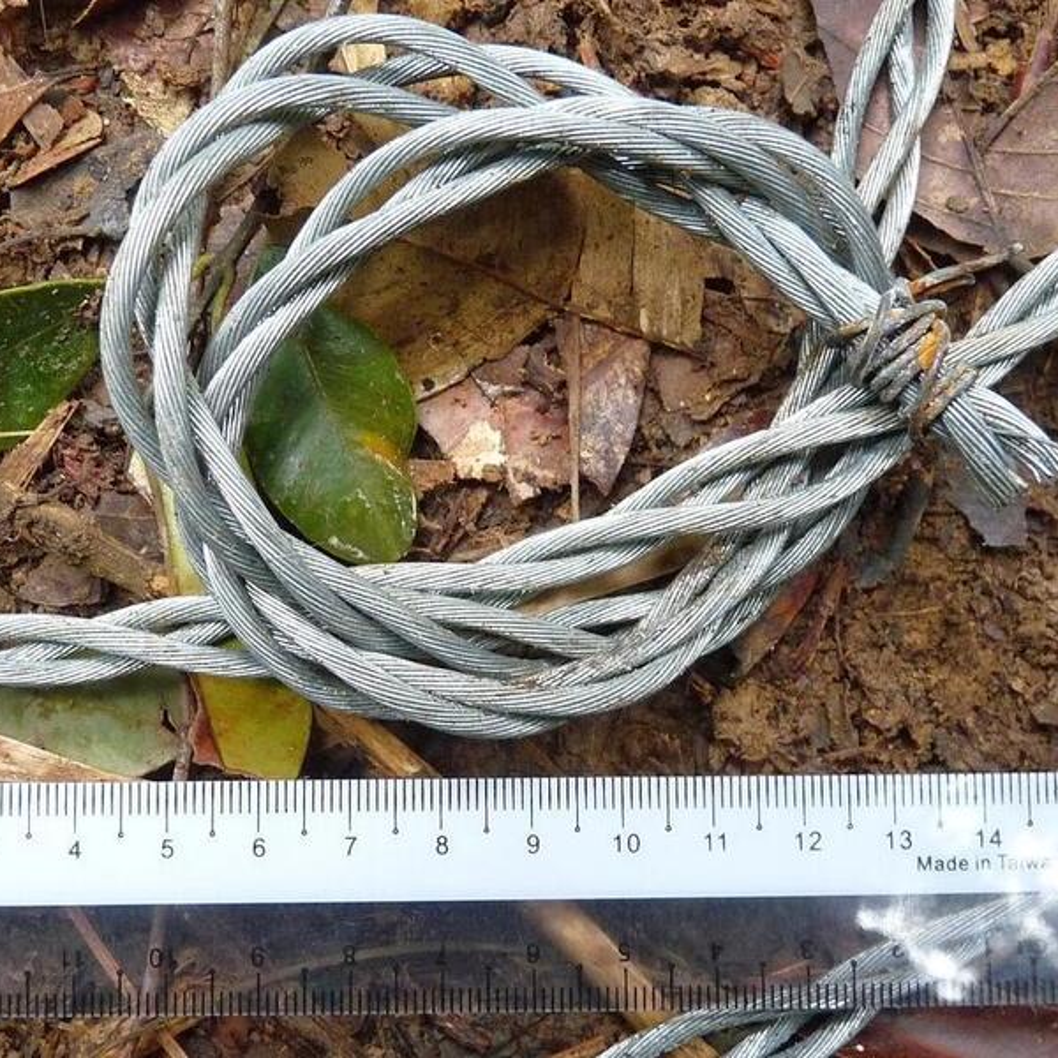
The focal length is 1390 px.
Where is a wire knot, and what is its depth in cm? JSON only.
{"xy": [907, 357], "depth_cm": 14.1}
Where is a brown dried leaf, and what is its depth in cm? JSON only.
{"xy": [503, 263], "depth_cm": 16.0}
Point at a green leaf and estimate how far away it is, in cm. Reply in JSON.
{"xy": [237, 704], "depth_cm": 15.7}
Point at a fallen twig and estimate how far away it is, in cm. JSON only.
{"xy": [43, 519], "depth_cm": 15.9}
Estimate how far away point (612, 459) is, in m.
0.160
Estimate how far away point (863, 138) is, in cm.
16.1
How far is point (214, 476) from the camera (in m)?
0.141
